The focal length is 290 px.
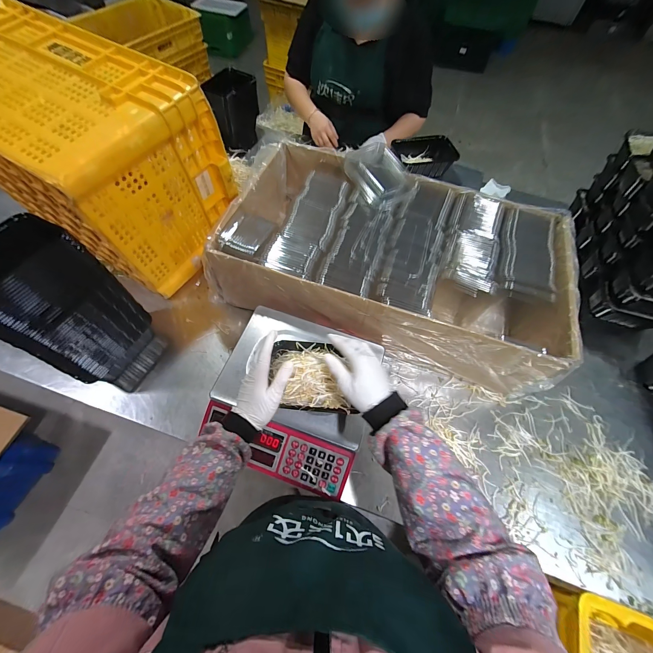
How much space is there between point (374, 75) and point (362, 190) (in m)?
0.48

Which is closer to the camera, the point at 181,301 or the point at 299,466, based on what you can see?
the point at 299,466

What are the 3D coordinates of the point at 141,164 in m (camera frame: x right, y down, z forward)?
(-0.341, -0.298, 0.534)

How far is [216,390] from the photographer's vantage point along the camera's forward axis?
556mm

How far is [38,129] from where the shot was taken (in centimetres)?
48.7

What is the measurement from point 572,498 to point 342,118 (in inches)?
49.14

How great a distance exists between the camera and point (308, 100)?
1.00 meters

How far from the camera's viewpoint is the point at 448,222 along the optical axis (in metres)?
0.70

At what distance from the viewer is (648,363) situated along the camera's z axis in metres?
0.73

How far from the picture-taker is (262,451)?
558 millimetres

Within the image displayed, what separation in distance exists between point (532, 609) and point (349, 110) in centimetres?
124.5

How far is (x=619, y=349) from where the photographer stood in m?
0.79

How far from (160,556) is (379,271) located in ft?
1.83

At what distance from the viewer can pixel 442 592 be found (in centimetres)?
31.3

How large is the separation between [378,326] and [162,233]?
0.53 meters

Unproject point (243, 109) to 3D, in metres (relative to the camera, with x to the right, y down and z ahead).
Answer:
(-0.289, -0.753, 1.007)

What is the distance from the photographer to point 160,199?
0.61 meters

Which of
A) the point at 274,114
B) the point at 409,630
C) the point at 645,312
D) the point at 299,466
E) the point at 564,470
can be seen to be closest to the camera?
the point at 409,630

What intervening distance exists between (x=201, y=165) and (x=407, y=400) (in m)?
0.70

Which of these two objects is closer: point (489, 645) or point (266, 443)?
point (489, 645)

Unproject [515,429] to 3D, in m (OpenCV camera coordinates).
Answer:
(0.426, 0.231, 0.653)

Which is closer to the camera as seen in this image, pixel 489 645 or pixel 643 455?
pixel 489 645

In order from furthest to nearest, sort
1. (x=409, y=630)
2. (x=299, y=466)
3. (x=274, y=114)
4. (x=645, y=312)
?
(x=274, y=114)
(x=645, y=312)
(x=299, y=466)
(x=409, y=630)
